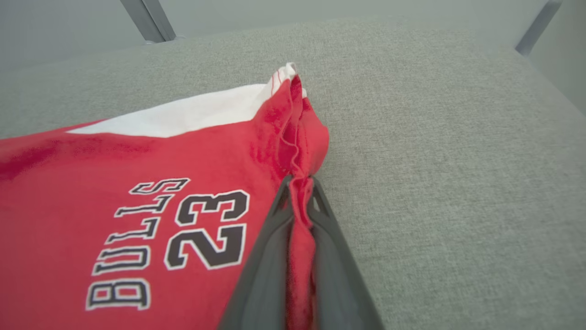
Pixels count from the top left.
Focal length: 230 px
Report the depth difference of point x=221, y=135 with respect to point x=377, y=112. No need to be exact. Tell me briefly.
Around -4 cm, I think.
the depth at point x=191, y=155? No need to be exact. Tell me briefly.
The camera is 13 cm from point x=191, y=155.
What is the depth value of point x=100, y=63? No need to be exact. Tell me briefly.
Maybe 24 cm.
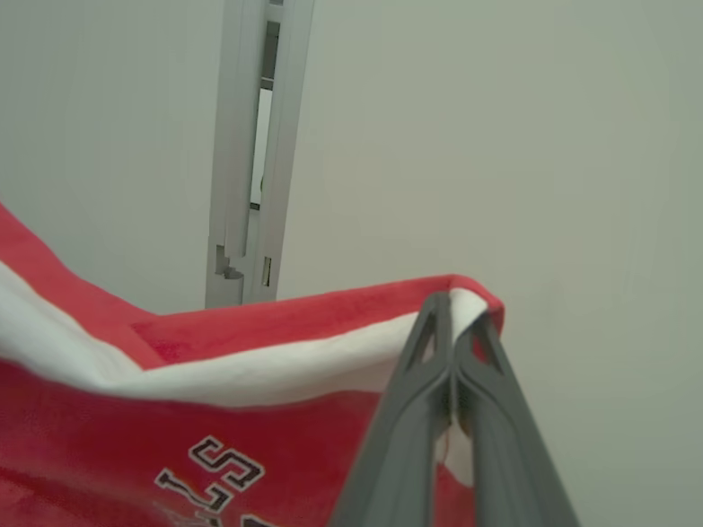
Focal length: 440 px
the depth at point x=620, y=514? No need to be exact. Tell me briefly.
The camera is 52 cm from point x=620, y=514.
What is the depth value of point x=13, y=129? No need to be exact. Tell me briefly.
Maybe 56 cm.
